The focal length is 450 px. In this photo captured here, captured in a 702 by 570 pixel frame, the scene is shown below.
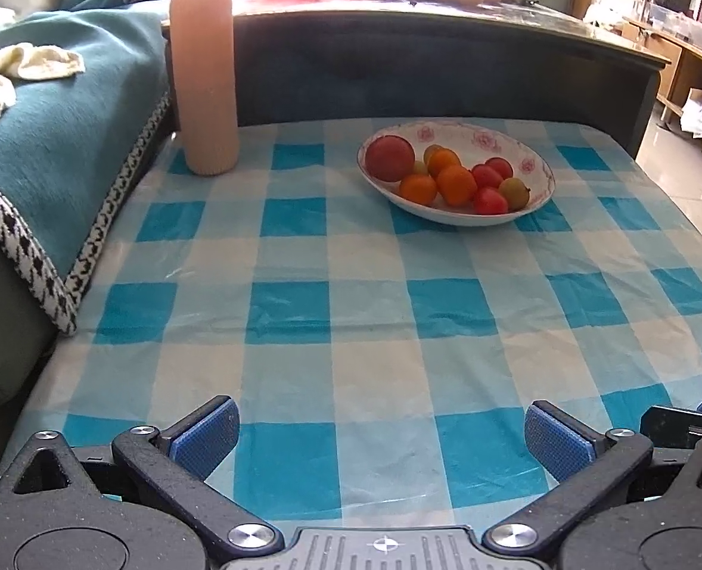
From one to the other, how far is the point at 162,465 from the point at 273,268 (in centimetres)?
25.3

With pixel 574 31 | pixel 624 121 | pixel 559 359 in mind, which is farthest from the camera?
pixel 624 121

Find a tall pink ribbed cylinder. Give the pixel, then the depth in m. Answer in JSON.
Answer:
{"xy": [205, 78], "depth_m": 0.355}

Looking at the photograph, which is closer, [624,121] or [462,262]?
[462,262]

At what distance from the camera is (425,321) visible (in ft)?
0.96

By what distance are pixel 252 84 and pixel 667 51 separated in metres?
1.69

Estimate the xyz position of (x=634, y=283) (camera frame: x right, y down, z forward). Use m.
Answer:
(0.234, -0.003, 0.316)

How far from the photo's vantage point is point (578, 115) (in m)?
0.52

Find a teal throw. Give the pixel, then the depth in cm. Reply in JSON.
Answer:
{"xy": [47, 137], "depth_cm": 24.5}

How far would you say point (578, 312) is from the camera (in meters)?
0.30

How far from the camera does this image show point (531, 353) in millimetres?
272

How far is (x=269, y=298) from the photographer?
1.005ft

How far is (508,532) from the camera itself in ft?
0.19

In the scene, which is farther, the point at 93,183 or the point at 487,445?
the point at 93,183

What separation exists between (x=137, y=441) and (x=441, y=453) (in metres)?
0.17

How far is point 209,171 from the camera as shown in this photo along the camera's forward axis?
0.42 m

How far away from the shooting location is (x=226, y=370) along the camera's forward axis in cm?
26.1

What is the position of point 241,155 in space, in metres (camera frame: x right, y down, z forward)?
(-0.120, -0.139, 0.458)

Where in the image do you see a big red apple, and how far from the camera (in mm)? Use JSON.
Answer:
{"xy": [389, 158], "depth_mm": 364}

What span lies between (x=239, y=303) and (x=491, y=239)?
208mm
